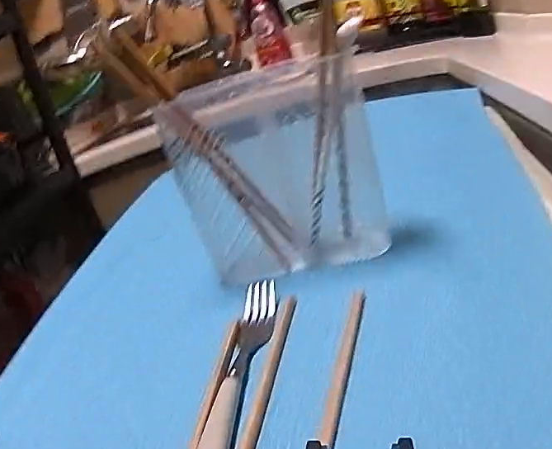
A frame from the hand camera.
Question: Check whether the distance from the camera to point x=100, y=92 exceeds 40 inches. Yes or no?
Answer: Yes.

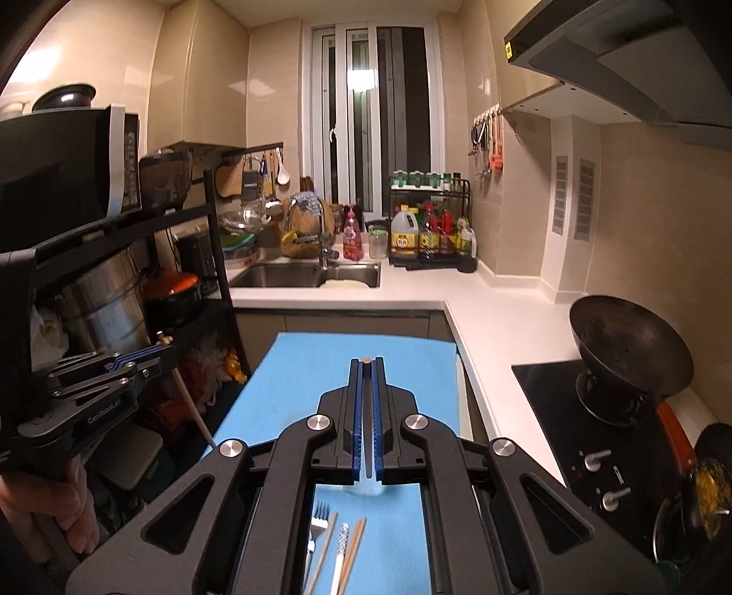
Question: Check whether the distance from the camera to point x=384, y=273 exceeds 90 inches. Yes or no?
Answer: No.

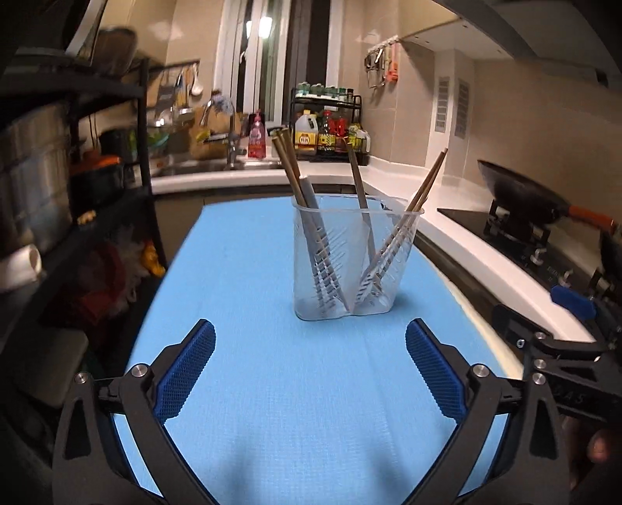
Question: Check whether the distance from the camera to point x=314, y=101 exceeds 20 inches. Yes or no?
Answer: Yes.

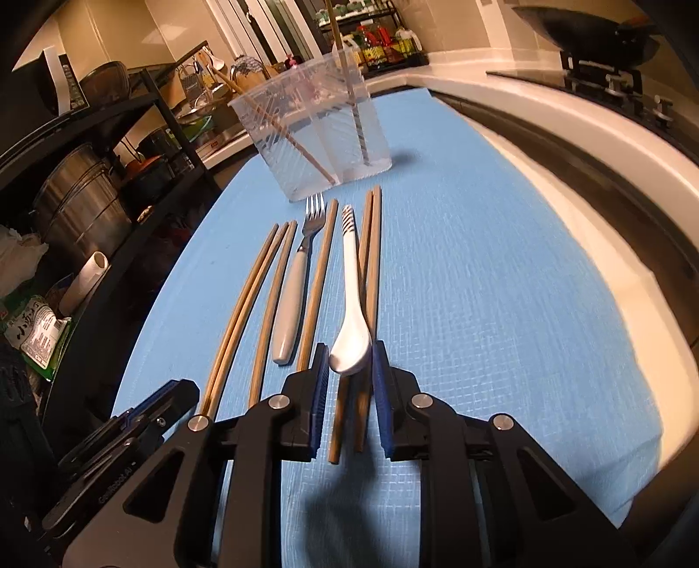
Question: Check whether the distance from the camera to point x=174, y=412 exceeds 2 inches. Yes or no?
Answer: Yes.

